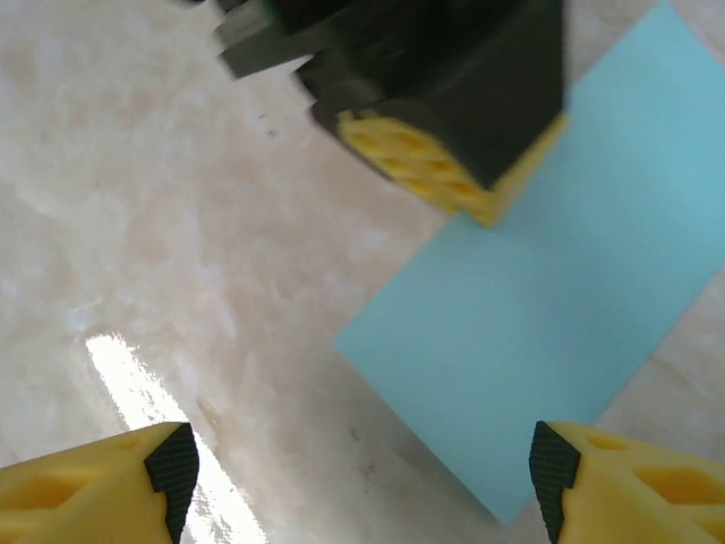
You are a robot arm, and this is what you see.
**Question:** depth from camera for point (621, 356)
Options: 8.2 centimetres | 17.9 centimetres
**Answer:** 17.9 centimetres

**Question:** Depth of point (357, 379) from the viewer?
Options: 17.7 centimetres | 61.3 centimetres | 32.9 centimetres | 9.5 centimetres
**Answer:** 17.7 centimetres

**Question:** distance from camera to point (399, 496)?
Options: 16.6 centimetres | 10.9 centimetres
**Answer:** 16.6 centimetres

**Question:** How much distance separates the camera from point (407, 179)?
Options: 77.2 centimetres | 44.1 centimetres | 14.4 centimetres | 25.2 centimetres
**Answer:** 14.4 centimetres

**Question:** Can you tell how far point (700, 35) is from the camera?
Options: 33.0 centimetres | 22.1 centimetres
**Answer:** 22.1 centimetres

